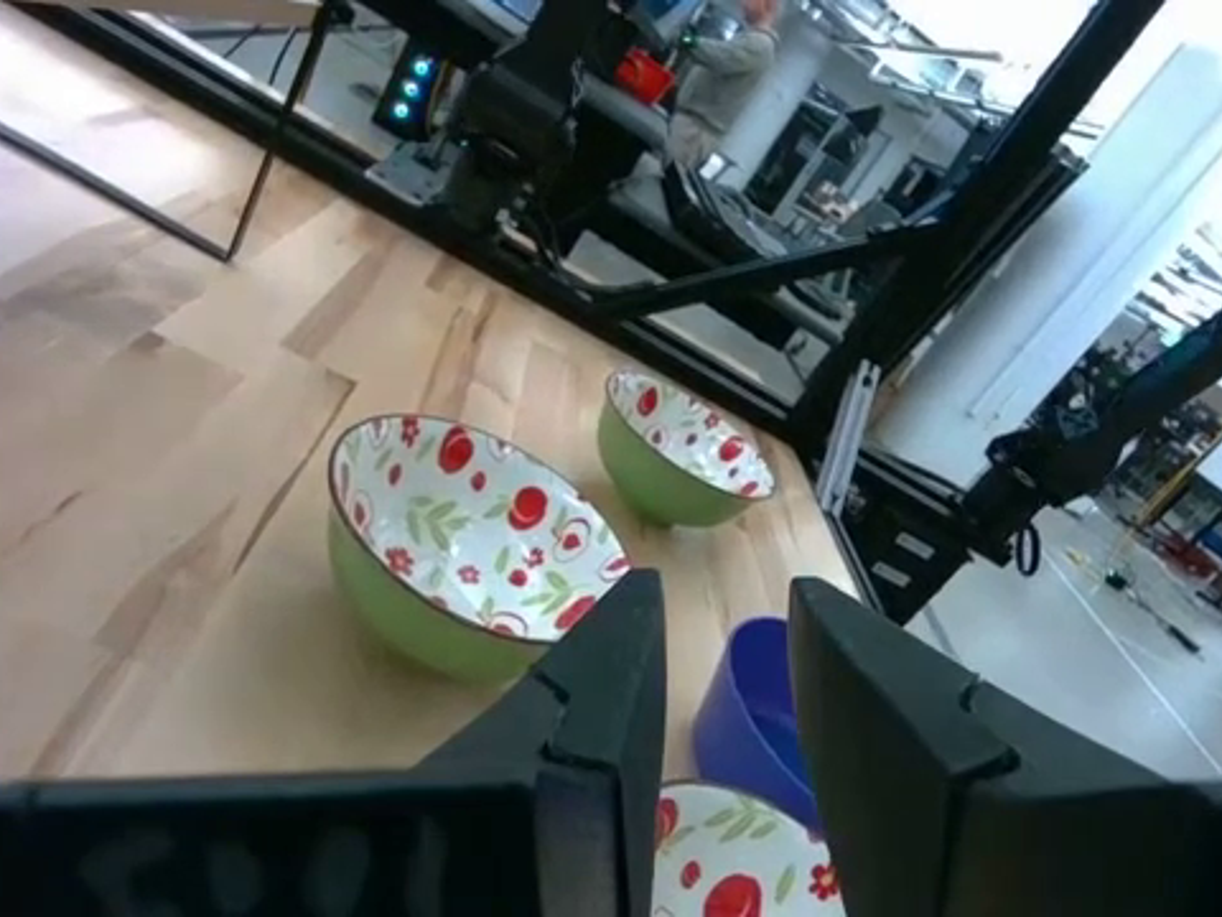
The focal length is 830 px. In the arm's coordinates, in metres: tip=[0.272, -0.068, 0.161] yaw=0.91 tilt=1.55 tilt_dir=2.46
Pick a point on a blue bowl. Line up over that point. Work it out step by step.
Blue bowl: pixel (747, 750)
Spot straight below the gripper: below the picture
Offset right in the picture: about 0.102 m
Offset up in the picture: about 0.150 m
Picture right, in the arm's axes = (cos(yaw), sin(yaw)) = (cos(0.91), sin(0.91)) = (0.614, 0.790)
Picture up, in the arm's axes = (-sin(yaw), cos(yaw)) = (-0.790, 0.614)
Move = offset right * picture right + offset up * picture up = 0.102 * (0.614, 0.790) + 0.150 * (-0.790, 0.614) = (-0.056, 0.173) m
Target = tip + move = (0.272, -0.068) + (-0.056, 0.173) = (0.216, 0.105) m
Distance to move = sqrt((-0.056)^2 + 0.173^2) = 0.182 m
Lined up to begin with (within 0.02 m)? 0.182 >= 0.02, so no
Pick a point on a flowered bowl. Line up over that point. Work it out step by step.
Flowered bowl: pixel (742, 864)
Spot straight below the gripper: below the picture
Offset right in the picture: about 0.094 m
Offset up in the picture: about 0.093 m
Picture right, in the arm's axes = (cos(yaw), sin(yaw)) = (cos(0.91), sin(0.91)) = (0.614, 0.790)
Picture up, in the arm's axes = (-sin(yaw), cos(yaw)) = (-0.790, 0.614)
Move = offset right * picture right + offset up * picture up = 0.094 * (0.614, 0.790) + 0.093 * (-0.790, 0.614) = (-0.016, 0.131) m
Target = tip + move = (0.272, -0.068) + (-0.016, 0.131) = (0.256, 0.063) m
Distance to move = sqrt((-0.016)^2 + 0.131^2) = 0.132 m
Lined up to begin with (within 0.02 m)? 0.132 >= 0.02, so no
